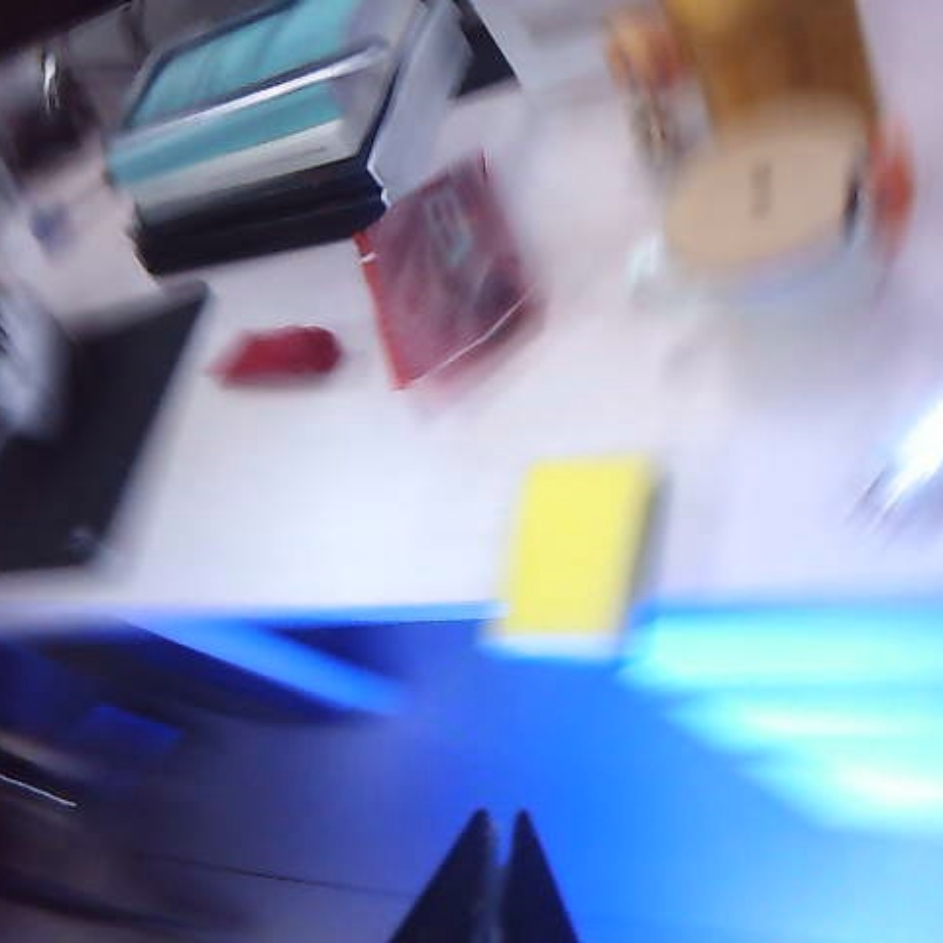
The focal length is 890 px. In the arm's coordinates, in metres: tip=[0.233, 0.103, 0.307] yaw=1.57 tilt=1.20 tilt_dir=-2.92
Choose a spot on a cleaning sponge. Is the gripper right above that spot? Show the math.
Cleaning sponge: at (572, 551)
Going straight down, the gripper lands: below the image
Offset right in the image ≈ -0.141 m
Offset up in the image ≈ 0.187 m
Image right, in the arm's axes = (cos(yaw), sin(yaw)) = (cos(1.57), sin(1.57)) = (0.001, 1.000)
Image up, in the arm's axes = (-sin(yaw), cos(yaw)) = (-1.000, 0.001)
Move = offset right × image right + offset up × image up = -0.141 × (0.001, 1.000) + 0.187 × (-1.000, 0.001) = (-0.187, -0.141) m
Goal = tip + move = (0.233, 0.103) + (-0.187, -0.141) = (0.046, -0.038) m
Distance to move = √((-0.187)² + (-0.141)²) = 0.234 m
Lined up (within 0.02 m)? 0.234 ≥ 0.02, so no
